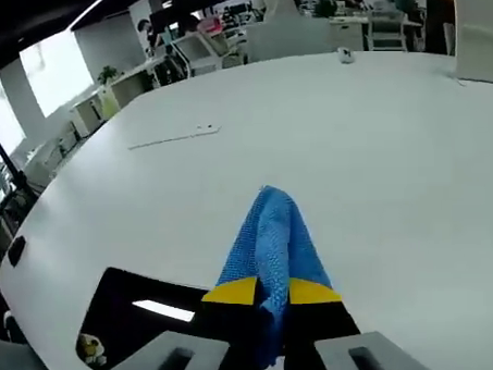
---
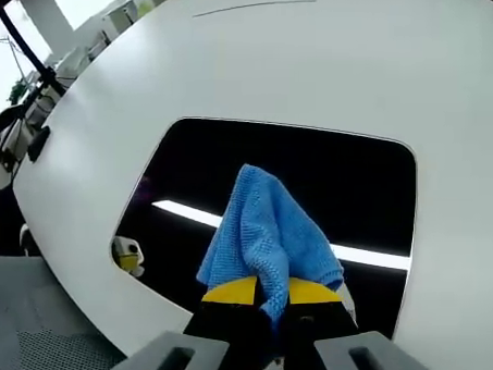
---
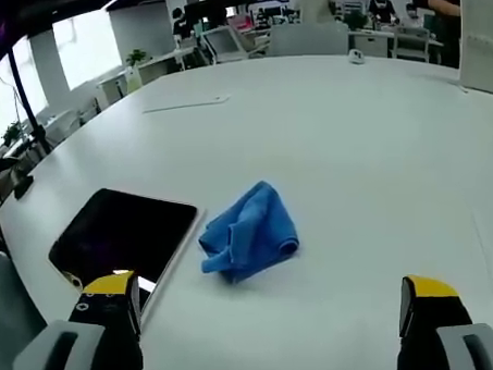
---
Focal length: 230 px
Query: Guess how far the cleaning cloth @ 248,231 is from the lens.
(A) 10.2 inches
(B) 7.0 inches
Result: (B) 7.0 inches
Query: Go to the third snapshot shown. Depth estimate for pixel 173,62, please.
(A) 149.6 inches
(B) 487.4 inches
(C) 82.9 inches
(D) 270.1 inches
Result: (A) 149.6 inches
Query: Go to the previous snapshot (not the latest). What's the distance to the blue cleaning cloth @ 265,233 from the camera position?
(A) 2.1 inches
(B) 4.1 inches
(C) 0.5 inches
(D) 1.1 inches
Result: (B) 4.1 inches
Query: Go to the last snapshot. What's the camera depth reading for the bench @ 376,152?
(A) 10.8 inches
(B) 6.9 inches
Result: (A) 10.8 inches
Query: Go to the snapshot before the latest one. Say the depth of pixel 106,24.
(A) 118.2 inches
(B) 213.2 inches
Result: (A) 118.2 inches
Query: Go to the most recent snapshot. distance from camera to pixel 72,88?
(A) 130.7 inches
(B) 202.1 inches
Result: (A) 130.7 inches
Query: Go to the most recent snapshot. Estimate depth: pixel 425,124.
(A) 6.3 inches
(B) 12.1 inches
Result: (B) 12.1 inches
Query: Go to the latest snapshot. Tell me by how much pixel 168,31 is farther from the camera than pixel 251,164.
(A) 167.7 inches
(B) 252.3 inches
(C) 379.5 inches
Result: (A) 167.7 inches
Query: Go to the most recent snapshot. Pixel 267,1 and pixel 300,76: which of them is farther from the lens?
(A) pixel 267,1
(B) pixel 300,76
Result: (A) pixel 267,1
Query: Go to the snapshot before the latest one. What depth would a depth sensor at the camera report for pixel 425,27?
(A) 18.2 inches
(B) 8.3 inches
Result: (B) 8.3 inches
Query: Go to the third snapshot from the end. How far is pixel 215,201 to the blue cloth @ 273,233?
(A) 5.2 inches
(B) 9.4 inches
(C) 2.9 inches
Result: (B) 9.4 inches
